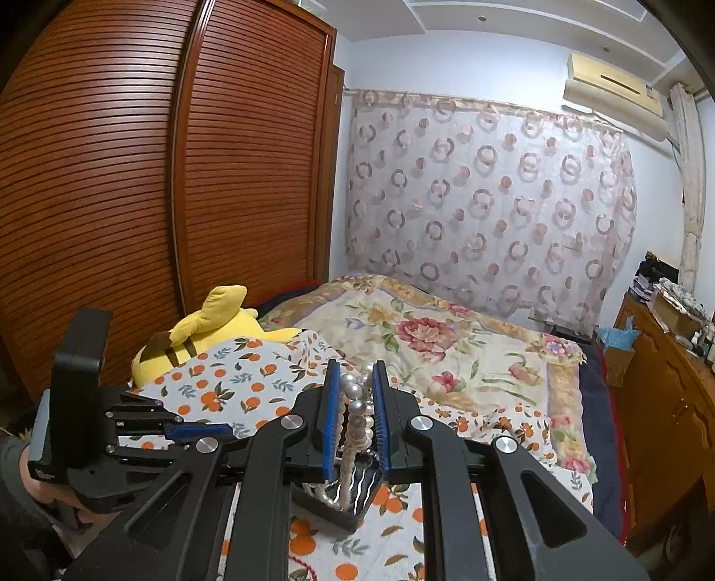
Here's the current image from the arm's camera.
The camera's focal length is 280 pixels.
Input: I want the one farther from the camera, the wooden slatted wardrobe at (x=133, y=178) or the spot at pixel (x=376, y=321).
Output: That's the spot at pixel (x=376, y=321).
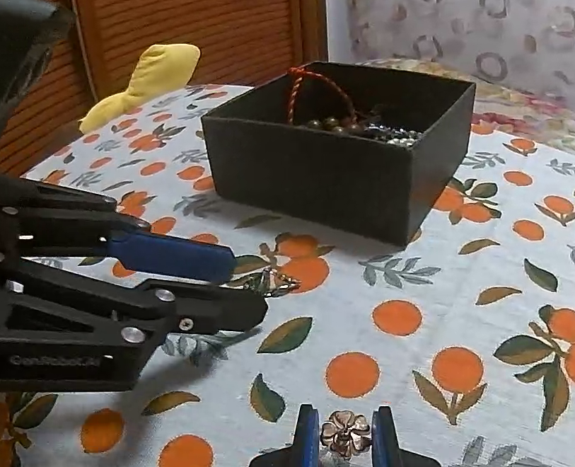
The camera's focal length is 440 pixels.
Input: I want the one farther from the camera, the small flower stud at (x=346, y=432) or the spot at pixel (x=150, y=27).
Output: That's the spot at pixel (x=150, y=27).
